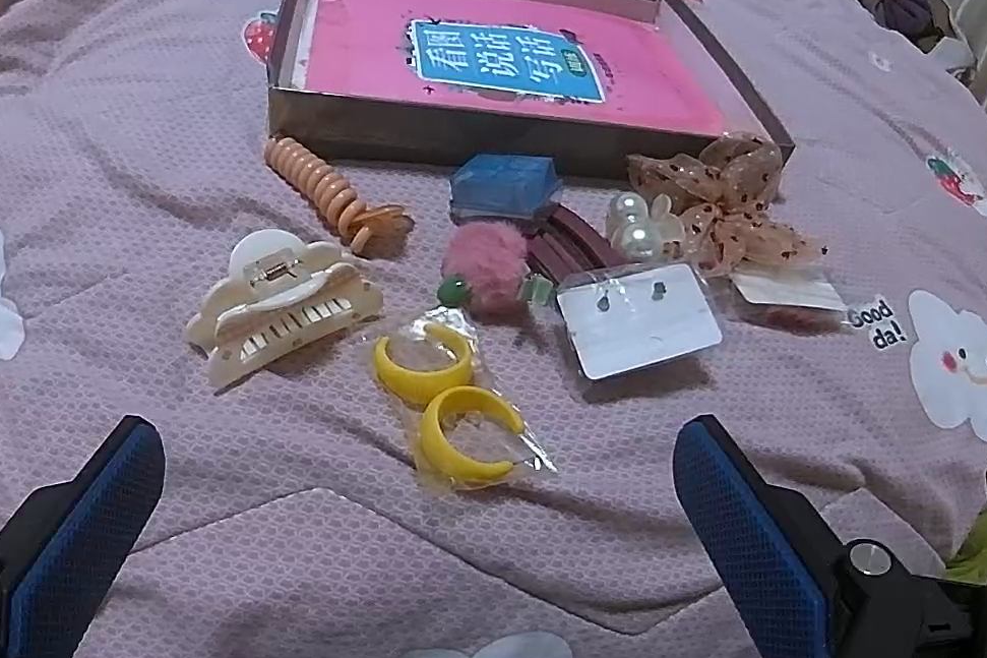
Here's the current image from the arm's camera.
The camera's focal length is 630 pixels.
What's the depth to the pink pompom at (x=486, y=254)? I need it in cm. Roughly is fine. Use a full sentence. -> The range from the camera to the pink pompom at (x=486, y=254) is 25 centimetres.
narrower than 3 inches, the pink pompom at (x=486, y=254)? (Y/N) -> Y
